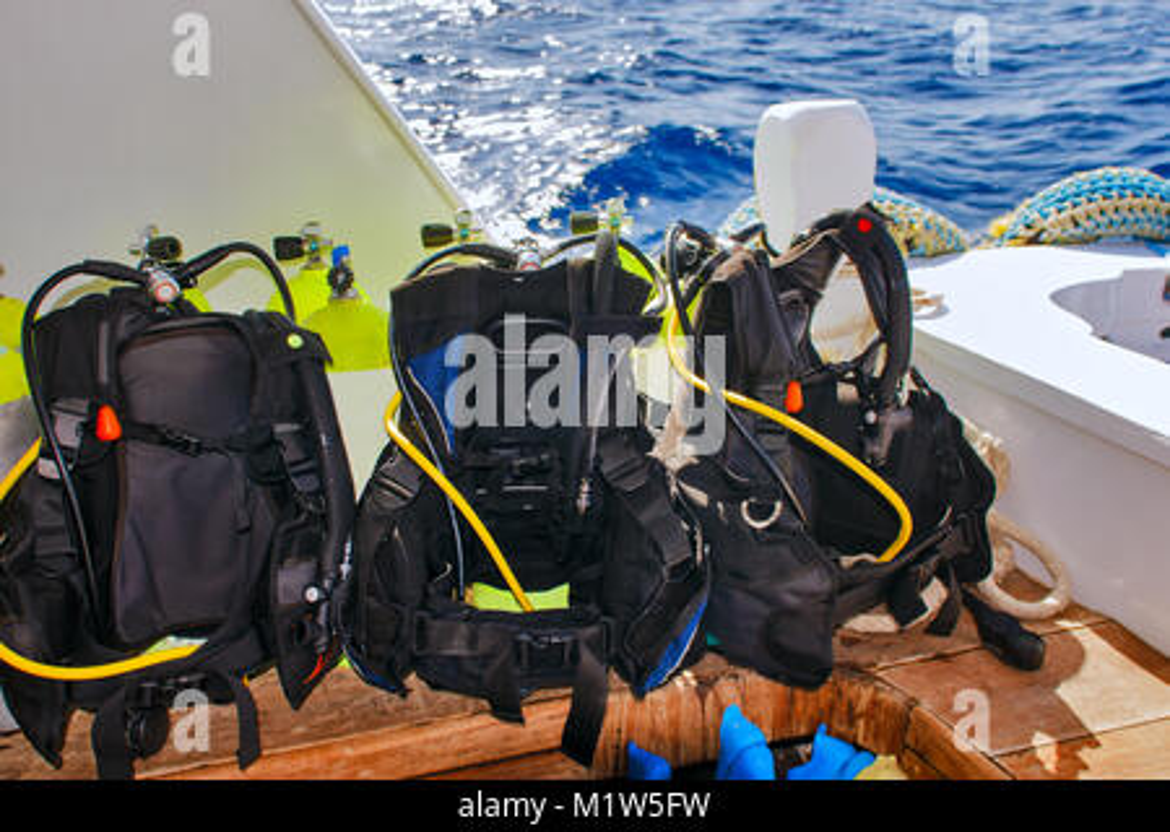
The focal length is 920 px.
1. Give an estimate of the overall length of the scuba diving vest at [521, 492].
About 63.4 centimetres.
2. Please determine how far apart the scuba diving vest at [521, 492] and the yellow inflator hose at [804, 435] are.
Roughly 37.5 centimetres in a straight line.
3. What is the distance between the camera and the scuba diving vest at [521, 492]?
The depth is 122.7 centimetres.
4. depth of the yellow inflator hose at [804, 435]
About 115.0 centimetres from the camera.
